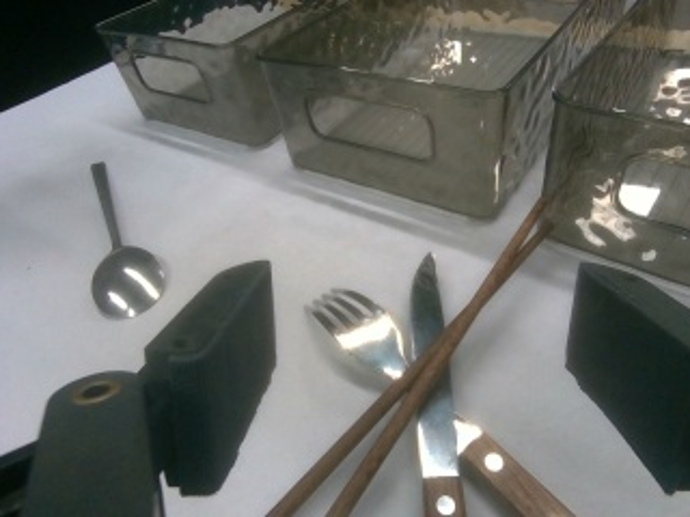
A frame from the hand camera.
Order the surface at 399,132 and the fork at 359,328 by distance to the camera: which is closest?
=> The fork at 359,328.
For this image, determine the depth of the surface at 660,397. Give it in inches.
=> Looks like 2.7 inches.
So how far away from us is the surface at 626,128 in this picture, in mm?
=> Maybe 172 millimetres.
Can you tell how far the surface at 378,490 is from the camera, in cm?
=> It's roughly 16.6 centimetres from the lens.
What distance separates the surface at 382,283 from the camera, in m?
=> Somewhere near 0.237 metres.
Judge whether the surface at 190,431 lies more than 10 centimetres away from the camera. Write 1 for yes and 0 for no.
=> 0
